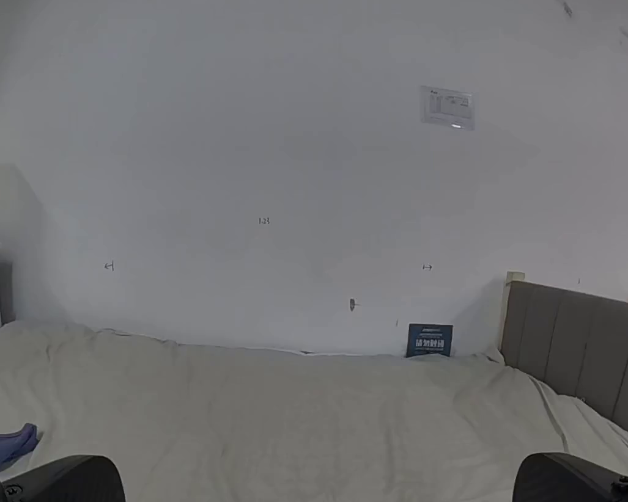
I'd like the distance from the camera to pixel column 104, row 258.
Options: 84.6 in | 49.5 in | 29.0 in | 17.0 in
49.5 in
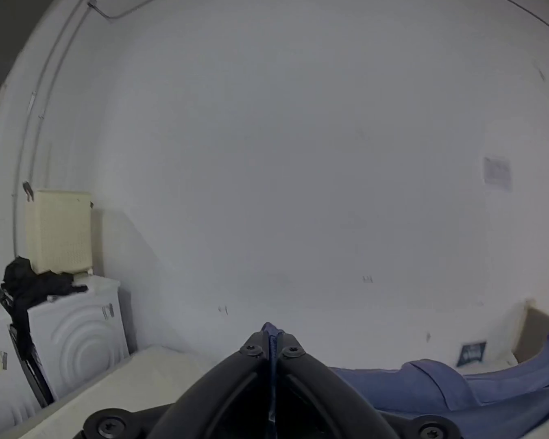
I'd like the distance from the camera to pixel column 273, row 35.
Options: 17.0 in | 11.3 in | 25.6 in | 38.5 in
38.5 in
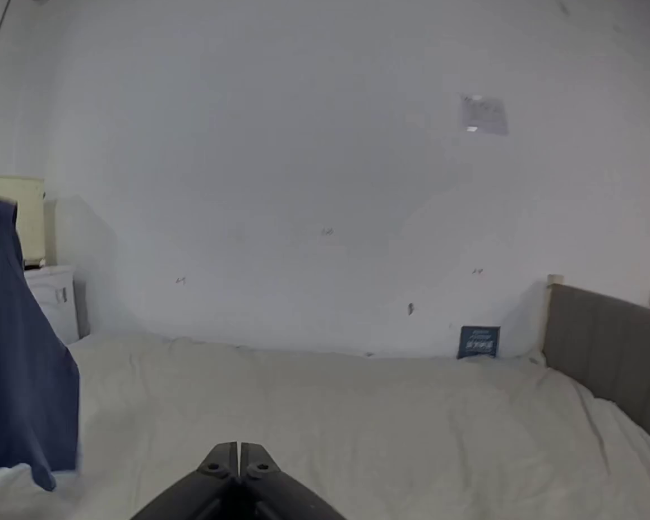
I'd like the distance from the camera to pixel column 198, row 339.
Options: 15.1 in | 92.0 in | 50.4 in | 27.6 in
50.4 in
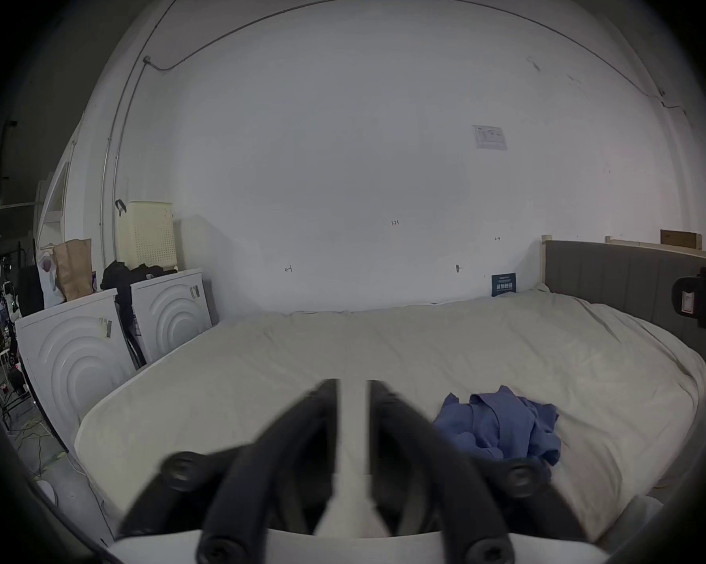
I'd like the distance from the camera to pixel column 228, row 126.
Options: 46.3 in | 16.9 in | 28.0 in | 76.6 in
46.3 in
